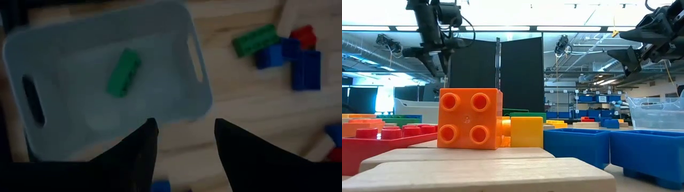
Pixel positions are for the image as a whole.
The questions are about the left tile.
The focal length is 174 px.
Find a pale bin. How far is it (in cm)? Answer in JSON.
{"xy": [200, 101], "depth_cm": 22.1}
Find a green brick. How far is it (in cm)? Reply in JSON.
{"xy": [123, 72], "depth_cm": 22.7}
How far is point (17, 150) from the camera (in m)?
0.242
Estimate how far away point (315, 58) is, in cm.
27.3
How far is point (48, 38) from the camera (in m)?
0.195
